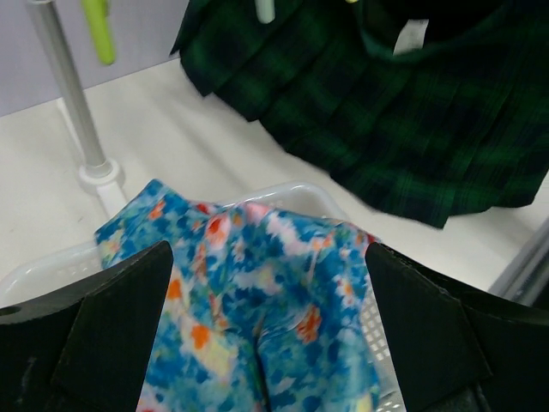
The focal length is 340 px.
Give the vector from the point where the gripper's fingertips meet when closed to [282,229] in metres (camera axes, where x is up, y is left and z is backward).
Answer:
(0.004, -0.007, -0.095)

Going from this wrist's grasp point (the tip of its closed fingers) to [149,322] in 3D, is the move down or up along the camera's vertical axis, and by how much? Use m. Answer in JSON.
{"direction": "down", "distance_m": 0.022}

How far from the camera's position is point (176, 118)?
0.59m

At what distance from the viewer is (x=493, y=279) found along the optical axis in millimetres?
474

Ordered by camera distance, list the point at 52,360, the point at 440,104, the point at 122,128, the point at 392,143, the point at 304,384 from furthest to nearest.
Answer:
the point at 122,128, the point at 392,143, the point at 440,104, the point at 304,384, the point at 52,360

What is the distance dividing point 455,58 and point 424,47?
1.88 inches

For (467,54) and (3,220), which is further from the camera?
(3,220)

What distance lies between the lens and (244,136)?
0.58 metres

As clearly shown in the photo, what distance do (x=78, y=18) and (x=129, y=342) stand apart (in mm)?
617

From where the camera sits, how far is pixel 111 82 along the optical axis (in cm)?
63.3

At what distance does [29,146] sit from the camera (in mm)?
524

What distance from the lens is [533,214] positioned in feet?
1.81

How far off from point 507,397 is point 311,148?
0.49 metres

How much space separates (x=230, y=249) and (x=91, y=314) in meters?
0.18

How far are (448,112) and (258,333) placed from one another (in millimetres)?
369

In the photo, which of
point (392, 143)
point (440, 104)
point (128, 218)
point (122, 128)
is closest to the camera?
point (128, 218)

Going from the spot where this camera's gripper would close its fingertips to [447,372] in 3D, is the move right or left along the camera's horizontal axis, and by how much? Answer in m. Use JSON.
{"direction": "right", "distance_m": 0.045}

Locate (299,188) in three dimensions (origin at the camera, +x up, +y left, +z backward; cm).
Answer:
(2.4, -2.8, -39.6)

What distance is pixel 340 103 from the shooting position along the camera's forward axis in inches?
18.97

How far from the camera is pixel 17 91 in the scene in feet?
1.79

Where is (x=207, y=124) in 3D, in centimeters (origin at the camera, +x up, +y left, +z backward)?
(15.1, 12.2, -59.2)

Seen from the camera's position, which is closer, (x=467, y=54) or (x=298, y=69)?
(x=467, y=54)

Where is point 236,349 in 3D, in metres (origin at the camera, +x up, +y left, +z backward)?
(-0.096, 0.027, -0.227)

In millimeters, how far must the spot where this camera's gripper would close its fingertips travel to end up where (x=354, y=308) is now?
91

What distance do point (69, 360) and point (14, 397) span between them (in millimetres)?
12

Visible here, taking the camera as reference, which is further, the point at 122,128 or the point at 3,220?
the point at 122,128

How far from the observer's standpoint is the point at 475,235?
515mm
